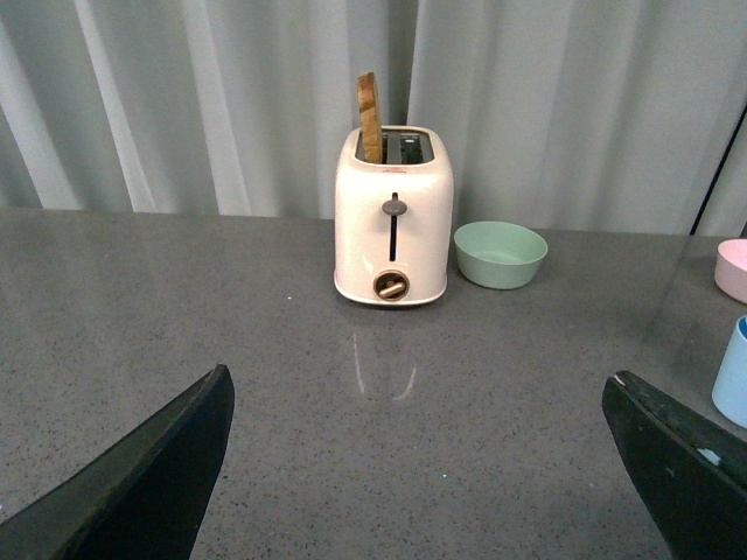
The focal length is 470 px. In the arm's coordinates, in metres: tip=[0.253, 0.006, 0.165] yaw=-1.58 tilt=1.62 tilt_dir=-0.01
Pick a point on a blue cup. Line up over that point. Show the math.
Blue cup: pixel (730, 387)
Going straight down, the gripper lands: below the image
Gap right in the image ≈ 0.315 m
Gap up in the image ≈ 0.244 m
Image right, in the arm's axes = (cos(yaw), sin(yaw)) = (cos(-1.58), sin(-1.58)) = (-0.009, -1.000)
Image up, in the arm's axes = (-sin(yaw), cos(yaw)) = (1.000, -0.009)
Move = gap right × image right + gap up × image up = 0.315 × (-0.009, -1.000) + 0.244 × (1.000, -0.009) = (0.241, -0.317) m
Target = tip + move = (0.253, 0.006) + (0.241, -0.317) = (0.494, -0.311) m
Distance to move = √(0.241² + (-0.317)²) = 0.398 m
Lined up before moving (within 0.02 m)? 0.398 ≥ 0.02, so no
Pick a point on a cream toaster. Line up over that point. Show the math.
Cream toaster: pixel (392, 204)
Going straight down, the gripper lands: below the image
Gap right in the image ≈ 0.013 m
Gap up in the image ≈ 0.360 m
Image right, in the arm's axes = (cos(yaw), sin(yaw)) = (cos(-1.58), sin(-1.58)) = (-0.009, -1.000)
Image up, in the arm's axes = (-sin(yaw), cos(yaw)) = (1.000, -0.009)
Move = gap right × image right + gap up × image up = 0.013 × (-0.009, -1.000) + 0.360 × (1.000, -0.009) = (0.360, -0.016) m
Target = tip + move = (0.253, 0.006) + (0.360, -0.016) = (0.613, -0.010) m
Distance to move = √(0.360² + (-0.016)²) = 0.360 m
Lined up before moving (within 0.02 m)? 0.360 ≥ 0.02, so no
